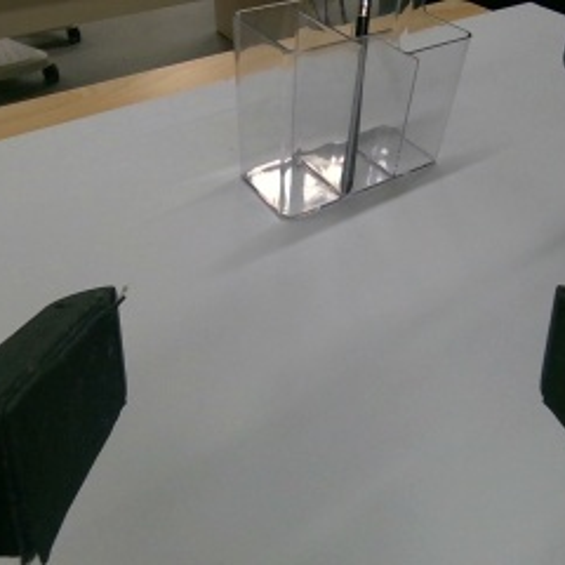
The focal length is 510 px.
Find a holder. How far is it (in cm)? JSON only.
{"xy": [344, 95], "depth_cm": 26.2}
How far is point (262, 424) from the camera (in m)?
0.21
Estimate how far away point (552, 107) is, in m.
0.41
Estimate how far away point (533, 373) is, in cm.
23.2
